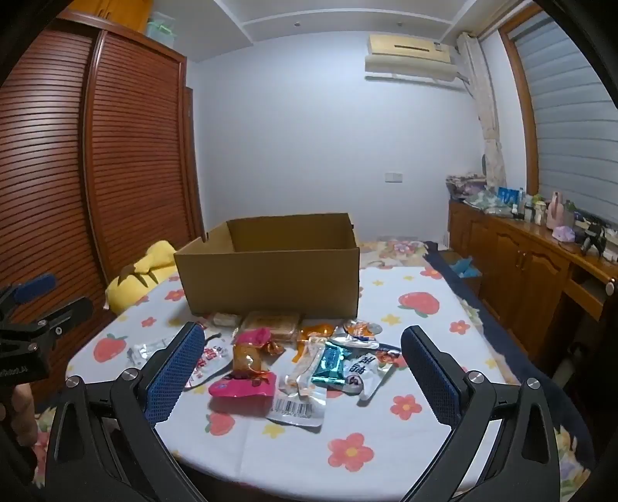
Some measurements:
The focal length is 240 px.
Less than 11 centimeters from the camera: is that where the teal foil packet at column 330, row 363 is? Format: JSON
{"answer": false}
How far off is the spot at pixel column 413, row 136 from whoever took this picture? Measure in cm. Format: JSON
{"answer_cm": 182.5}
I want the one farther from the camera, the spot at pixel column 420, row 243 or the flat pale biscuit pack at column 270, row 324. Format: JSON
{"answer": "spot at pixel column 420, row 243"}
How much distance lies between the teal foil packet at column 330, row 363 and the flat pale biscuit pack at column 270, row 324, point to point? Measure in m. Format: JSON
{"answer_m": 0.119}
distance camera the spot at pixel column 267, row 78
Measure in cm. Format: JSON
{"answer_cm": 179.8}
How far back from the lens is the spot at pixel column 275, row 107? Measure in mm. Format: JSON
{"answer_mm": 1904}
